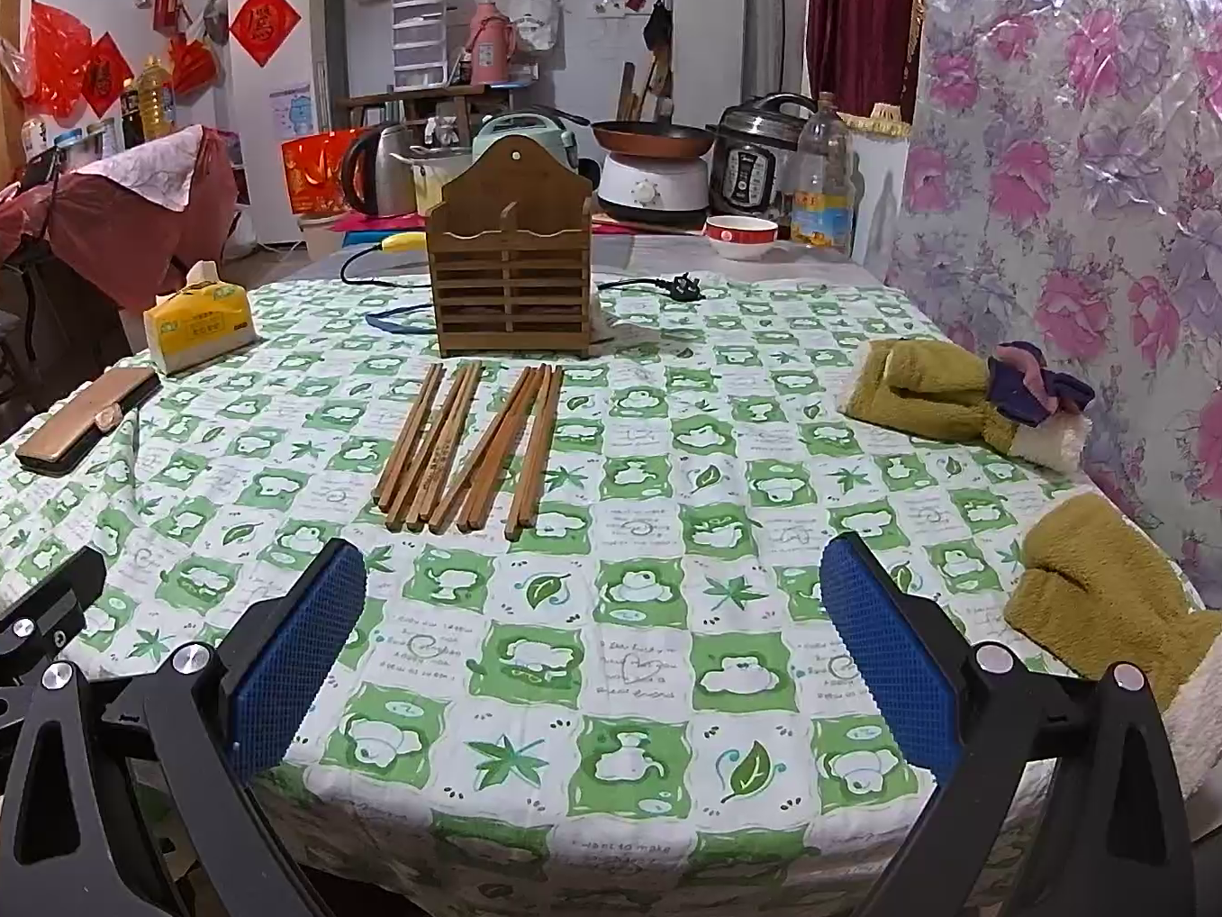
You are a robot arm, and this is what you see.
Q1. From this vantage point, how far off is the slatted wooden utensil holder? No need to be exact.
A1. 46 centimeters

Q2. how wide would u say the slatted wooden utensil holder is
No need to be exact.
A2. 14 centimeters

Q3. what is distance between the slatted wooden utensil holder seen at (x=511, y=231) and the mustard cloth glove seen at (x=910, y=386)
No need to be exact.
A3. 35 centimeters

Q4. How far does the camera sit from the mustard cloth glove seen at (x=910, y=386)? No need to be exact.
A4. 37 centimeters

